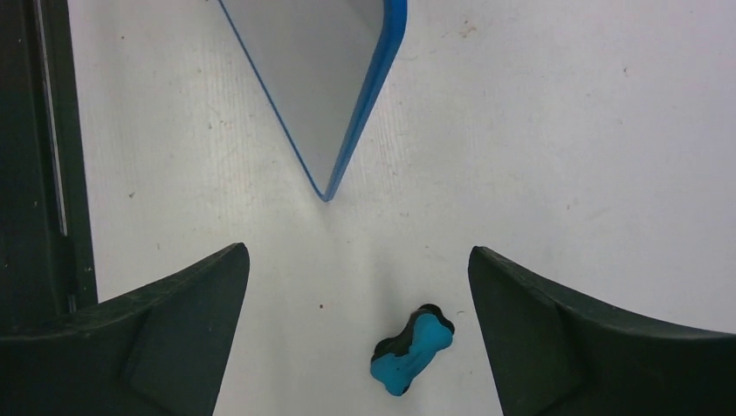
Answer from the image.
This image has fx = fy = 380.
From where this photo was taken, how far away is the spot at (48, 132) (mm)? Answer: 326 mm
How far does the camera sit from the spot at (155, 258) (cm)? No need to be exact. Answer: 33 cm
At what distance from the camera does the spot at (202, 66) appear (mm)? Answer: 330 mm
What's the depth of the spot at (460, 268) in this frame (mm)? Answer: 339 mm
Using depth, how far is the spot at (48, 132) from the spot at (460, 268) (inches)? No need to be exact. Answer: 15 in
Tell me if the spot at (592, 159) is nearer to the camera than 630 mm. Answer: Yes
